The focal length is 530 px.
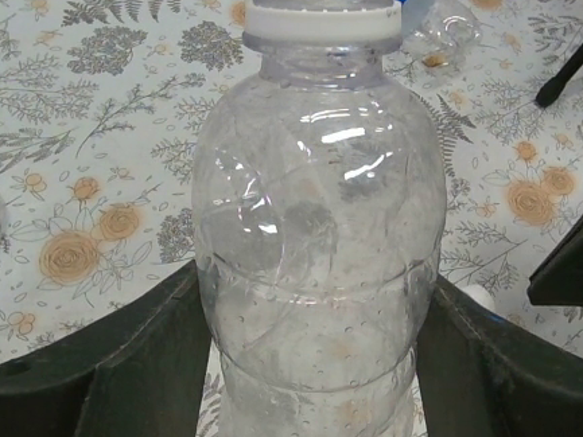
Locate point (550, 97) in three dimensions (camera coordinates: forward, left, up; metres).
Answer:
(0.487, -0.246, 0.115)

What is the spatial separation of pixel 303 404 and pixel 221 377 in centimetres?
24.2

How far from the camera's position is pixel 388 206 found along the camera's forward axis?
101 millimetres

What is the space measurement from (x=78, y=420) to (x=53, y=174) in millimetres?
376

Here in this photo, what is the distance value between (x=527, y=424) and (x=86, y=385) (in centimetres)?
5.6

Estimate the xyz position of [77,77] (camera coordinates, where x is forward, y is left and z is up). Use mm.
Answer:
(452, 181, 120)

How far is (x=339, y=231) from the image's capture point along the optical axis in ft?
0.32

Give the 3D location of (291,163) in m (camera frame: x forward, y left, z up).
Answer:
(0.096, 0.000, 0.010)

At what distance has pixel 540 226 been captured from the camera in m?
0.43

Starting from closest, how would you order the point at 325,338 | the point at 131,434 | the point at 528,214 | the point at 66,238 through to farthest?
the point at 131,434
the point at 325,338
the point at 66,238
the point at 528,214

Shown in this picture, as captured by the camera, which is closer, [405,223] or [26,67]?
[405,223]

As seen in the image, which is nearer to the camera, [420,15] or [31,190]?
[31,190]

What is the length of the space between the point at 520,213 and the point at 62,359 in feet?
1.38

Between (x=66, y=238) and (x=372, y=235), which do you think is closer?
(x=372, y=235)

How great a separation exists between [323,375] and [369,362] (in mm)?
11

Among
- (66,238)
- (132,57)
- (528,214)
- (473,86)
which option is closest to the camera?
(66,238)

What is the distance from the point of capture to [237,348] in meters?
0.12

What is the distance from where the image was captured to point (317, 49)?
0.10 m

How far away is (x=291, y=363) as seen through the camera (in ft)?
0.37

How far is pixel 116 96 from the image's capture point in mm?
447

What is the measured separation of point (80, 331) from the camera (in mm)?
96

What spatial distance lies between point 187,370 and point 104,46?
1.389ft

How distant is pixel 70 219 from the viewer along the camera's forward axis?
388mm
